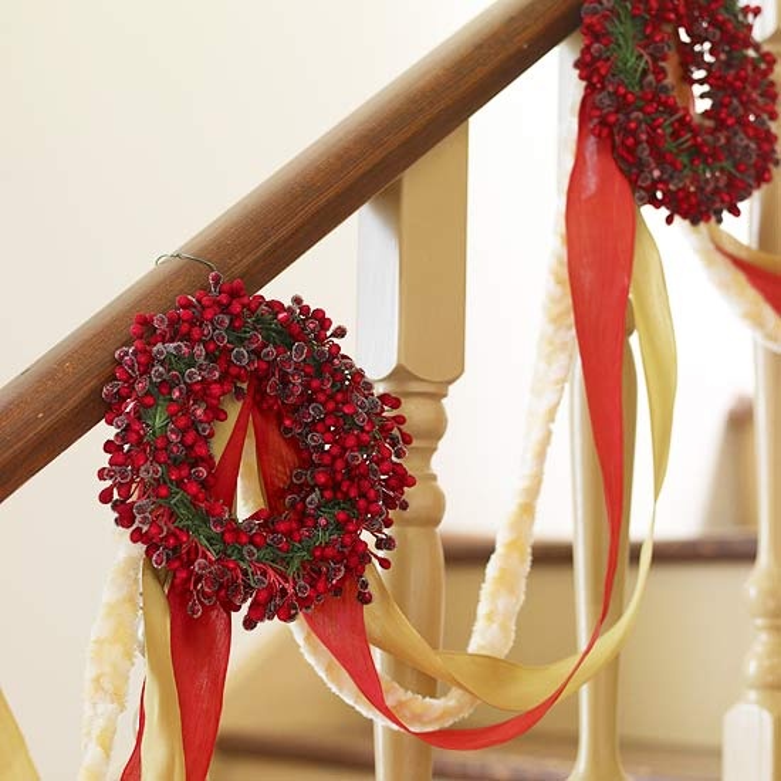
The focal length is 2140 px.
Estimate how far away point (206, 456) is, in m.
0.991
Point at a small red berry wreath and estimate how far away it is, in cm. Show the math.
Pixel: (306, 421)
Endpoints: (175, 307), (328, 594)
Span in the image = √((328 − 175)² + (594 − 307)²) = 325 px
True span ≈ 15.3 cm
Depth = focal length × true span / span in the image = 2140 × 15.3 / 325 = 100.7 cm
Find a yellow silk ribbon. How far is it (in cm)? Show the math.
Pixel: (389, 614)
Endpoints: (172, 780), (675, 384)
Span in the image = √((675 − 172)² + (780 − 384)²) = 640 px
True span ≈ 33.0 cm
Depth = focal length × true span / span in the image = 2140 × 33.0 / 640 = 110.3 cm
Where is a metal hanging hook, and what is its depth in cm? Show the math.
Pixel: (186, 257)
Endpoints: (158, 257), (217, 269)
Span in the image = √((217 − 158)² + (269 − 257)²) = 60 px
True span ≈ 2.9 cm
Depth = focal length × true span / span in the image = 2140 × 2.9 / 60 = 103.4 cm
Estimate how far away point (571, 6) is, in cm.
119.3
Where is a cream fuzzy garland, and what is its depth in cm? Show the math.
Pixel: (504, 553)
Endpoints: (394, 727), (564, 250)
Span in the image = √((564 − 394)² + (727 − 250)²) = 506 px
True span ≈ 27.2 cm
Depth = focal length × true span / span in the image = 2140 × 27.2 / 506 = 115.0 cm
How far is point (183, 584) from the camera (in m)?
0.994
